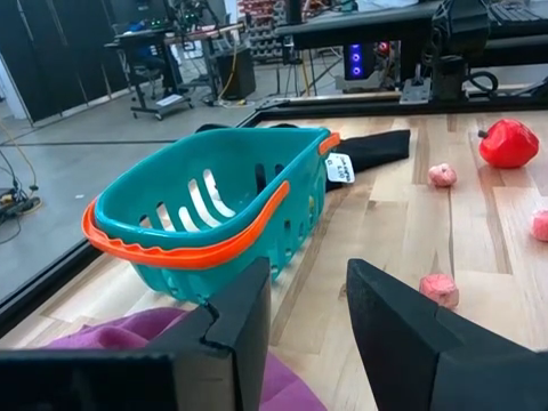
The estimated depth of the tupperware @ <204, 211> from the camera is 41.8 cm.
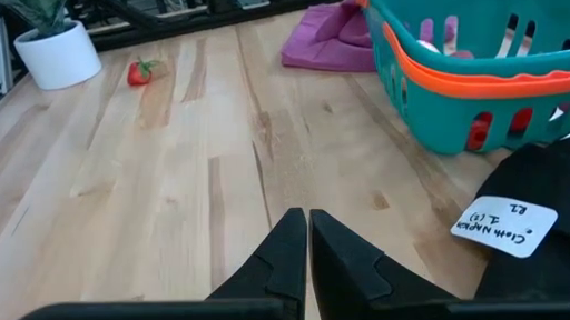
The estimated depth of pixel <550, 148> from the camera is 25.2 cm.
